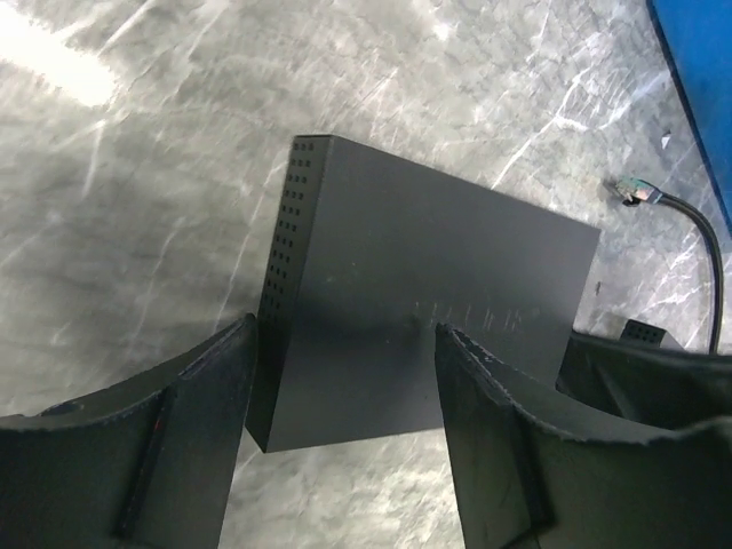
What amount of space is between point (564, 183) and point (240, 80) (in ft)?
0.58

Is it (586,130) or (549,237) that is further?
(586,130)

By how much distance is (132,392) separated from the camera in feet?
0.28

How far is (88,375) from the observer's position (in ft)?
0.42

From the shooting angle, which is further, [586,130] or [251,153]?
[586,130]

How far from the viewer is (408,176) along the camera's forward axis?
14.7 cm

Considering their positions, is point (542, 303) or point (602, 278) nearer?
point (542, 303)

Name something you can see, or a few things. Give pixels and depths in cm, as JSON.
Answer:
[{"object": "flat dark charcoal box", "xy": [423, 308], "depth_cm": 16.4}]

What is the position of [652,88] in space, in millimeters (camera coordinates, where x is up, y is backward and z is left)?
(112, -263, -171)

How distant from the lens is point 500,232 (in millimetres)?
179

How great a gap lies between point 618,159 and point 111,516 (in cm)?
28.9

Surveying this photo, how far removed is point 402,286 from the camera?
0.16 m

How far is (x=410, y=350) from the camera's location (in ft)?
0.54

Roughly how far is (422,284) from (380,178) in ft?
0.14

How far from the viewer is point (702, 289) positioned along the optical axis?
0.39 metres

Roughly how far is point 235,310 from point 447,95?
0.383 ft

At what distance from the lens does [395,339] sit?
159 mm

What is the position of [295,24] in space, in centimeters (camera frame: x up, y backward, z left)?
(7.8, -13.7, 2.1)
